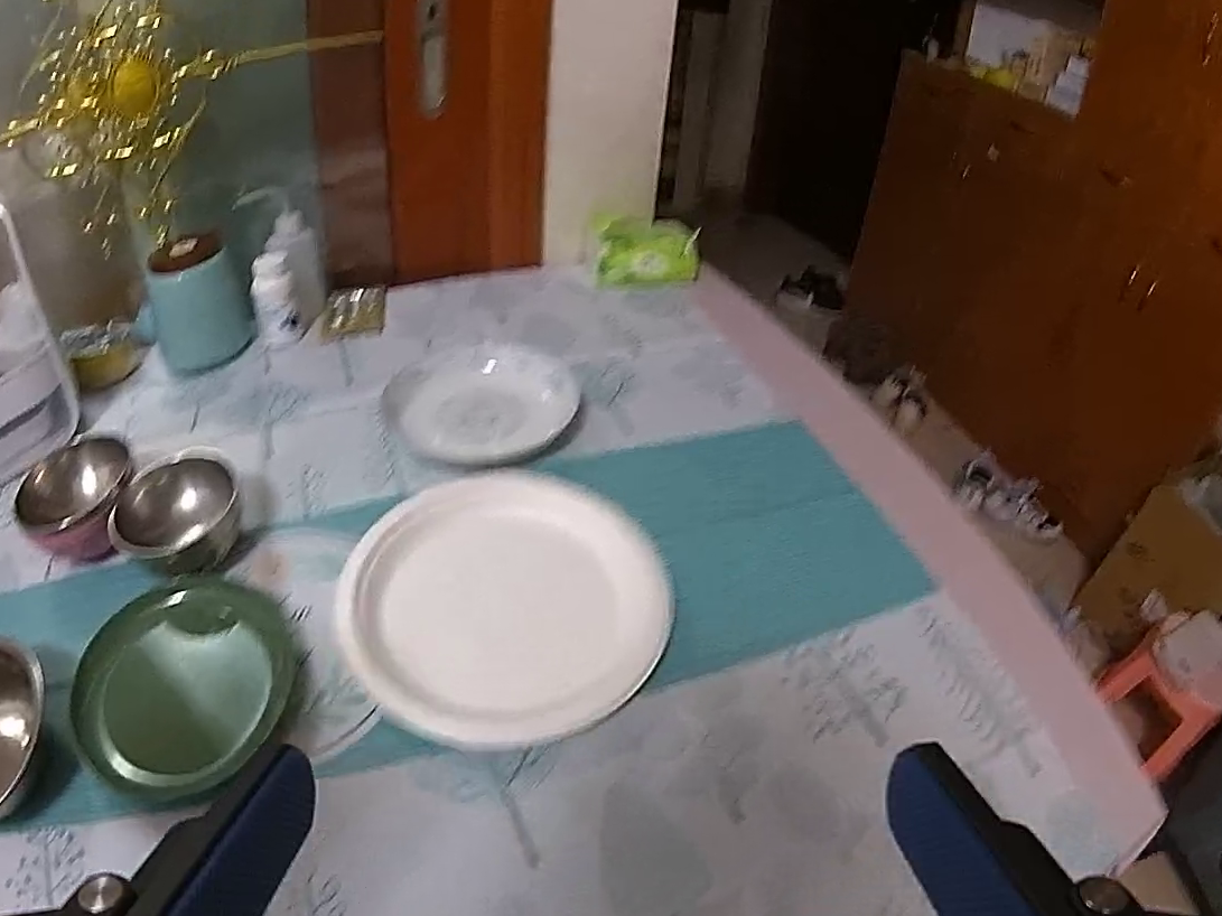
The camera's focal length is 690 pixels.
width across the white plate at [507, 607] ... 22.5 centimeters.
3D dist the steel bowl at [178, 516] to the green plate at [184, 683] ... 13.9 centimeters.
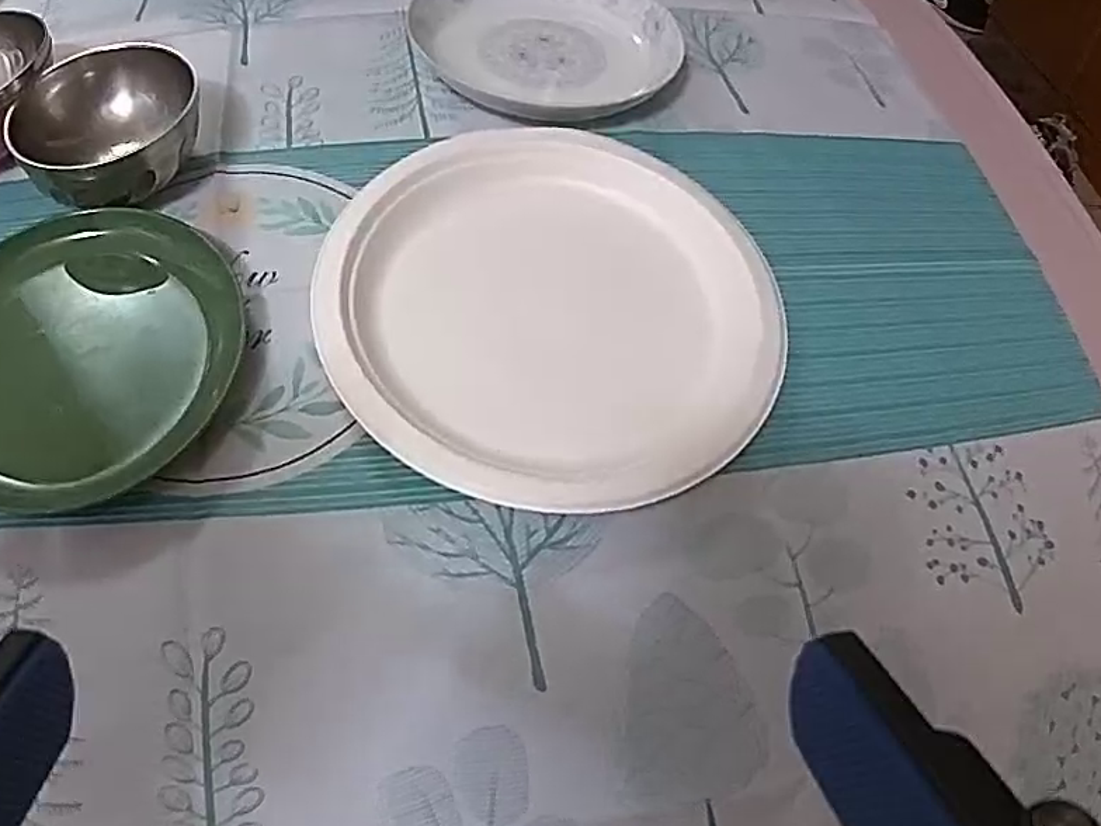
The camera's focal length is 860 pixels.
3D dist the white plate at [541, 316] to the green plate at [73, 361] ... 22.7 centimeters.
